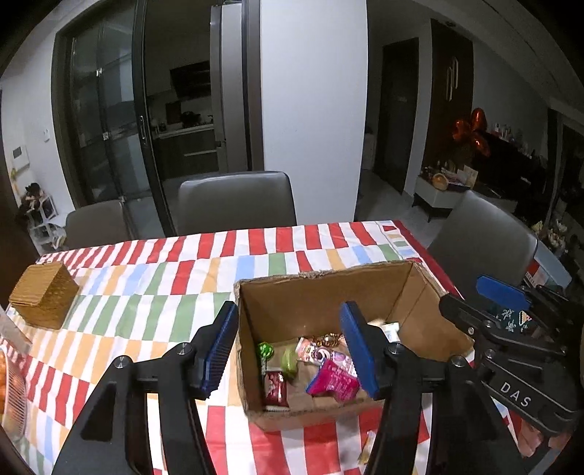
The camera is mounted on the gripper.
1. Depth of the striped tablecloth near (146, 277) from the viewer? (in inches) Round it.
18 inches
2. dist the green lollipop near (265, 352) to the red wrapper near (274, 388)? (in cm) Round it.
5 centimeters
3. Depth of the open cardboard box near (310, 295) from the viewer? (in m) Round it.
0.27 meters
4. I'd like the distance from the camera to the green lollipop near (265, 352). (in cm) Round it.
29 centimeters
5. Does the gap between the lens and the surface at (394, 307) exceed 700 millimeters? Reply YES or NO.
NO
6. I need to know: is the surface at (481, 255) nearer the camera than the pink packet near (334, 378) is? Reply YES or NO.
NO
